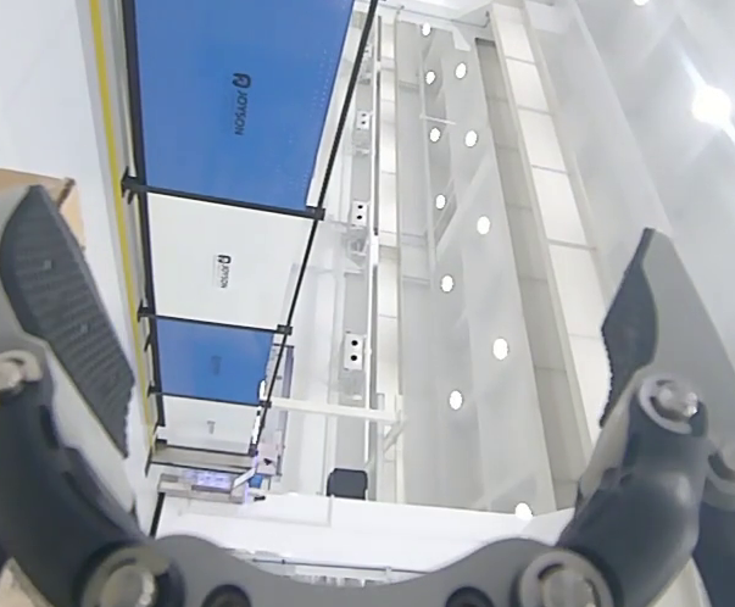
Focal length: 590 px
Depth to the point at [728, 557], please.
82mm.
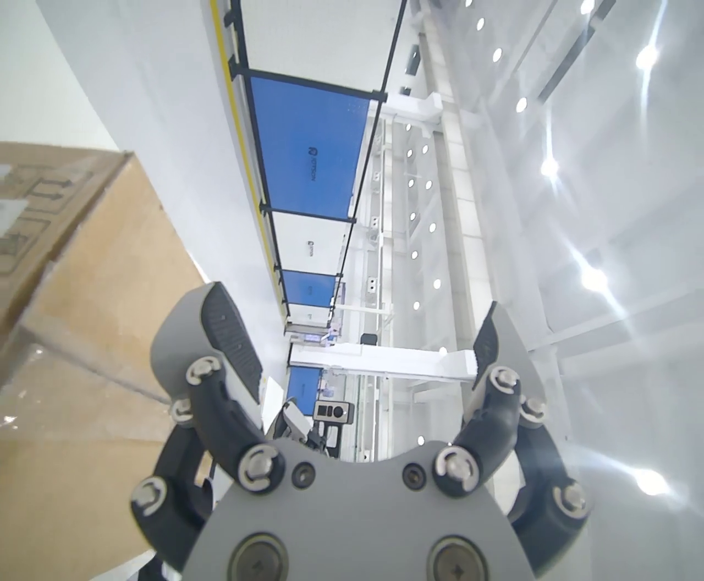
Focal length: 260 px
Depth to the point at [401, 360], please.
6246mm.
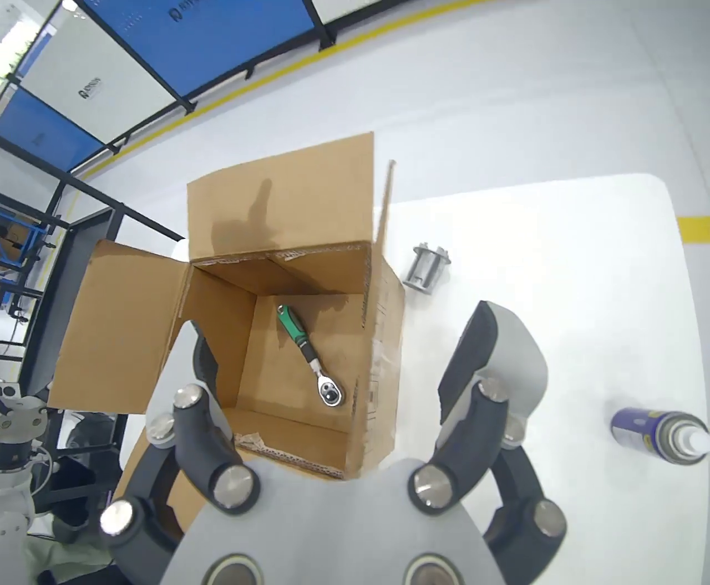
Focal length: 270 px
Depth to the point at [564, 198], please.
362mm.
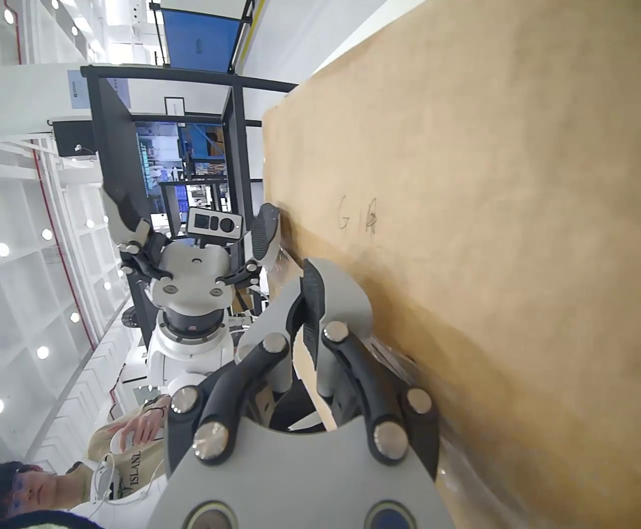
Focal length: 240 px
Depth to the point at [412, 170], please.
80mm.
